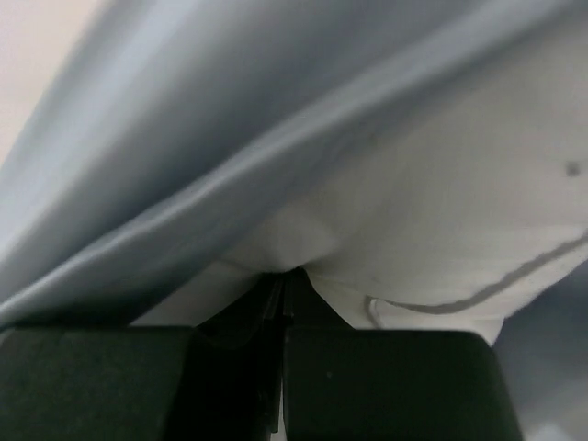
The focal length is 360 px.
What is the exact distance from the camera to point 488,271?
13.4 centimetres

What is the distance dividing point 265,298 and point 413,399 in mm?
71

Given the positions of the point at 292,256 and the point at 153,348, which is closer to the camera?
the point at 153,348

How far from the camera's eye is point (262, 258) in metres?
0.116

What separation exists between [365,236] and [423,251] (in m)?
0.021

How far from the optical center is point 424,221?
121mm

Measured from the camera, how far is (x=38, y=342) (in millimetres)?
34

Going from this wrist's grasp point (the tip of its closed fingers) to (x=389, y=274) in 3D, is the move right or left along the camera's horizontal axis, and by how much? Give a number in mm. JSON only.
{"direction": "right", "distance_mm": 38}

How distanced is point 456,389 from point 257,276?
91 millimetres

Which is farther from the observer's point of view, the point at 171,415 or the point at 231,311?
the point at 231,311

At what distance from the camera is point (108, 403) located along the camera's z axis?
30 mm

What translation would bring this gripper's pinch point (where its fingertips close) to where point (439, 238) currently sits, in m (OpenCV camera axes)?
(0.054, -0.013, -0.025)

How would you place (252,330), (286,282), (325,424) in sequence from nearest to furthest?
1. (325,424)
2. (252,330)
3. (286,282)

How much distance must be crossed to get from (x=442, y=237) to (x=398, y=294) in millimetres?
29

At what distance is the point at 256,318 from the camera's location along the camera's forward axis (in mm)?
83

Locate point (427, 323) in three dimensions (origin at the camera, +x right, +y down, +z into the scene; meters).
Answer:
(0.053, 0.043, 0.149)

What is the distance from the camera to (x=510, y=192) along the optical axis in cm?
11.7

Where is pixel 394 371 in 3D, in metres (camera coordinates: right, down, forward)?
(0.008, 0.013, 0.031)

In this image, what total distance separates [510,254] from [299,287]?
81 millimetres

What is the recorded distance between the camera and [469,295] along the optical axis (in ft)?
0.459

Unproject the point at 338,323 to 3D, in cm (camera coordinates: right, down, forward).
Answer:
(0.9, 2.3, 8.2)

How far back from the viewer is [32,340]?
0.034 metres

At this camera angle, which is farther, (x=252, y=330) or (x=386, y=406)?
(x=252, y=330)

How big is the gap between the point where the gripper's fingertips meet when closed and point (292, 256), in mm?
29

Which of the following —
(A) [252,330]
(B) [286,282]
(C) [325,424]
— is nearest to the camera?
(C) [325,424]
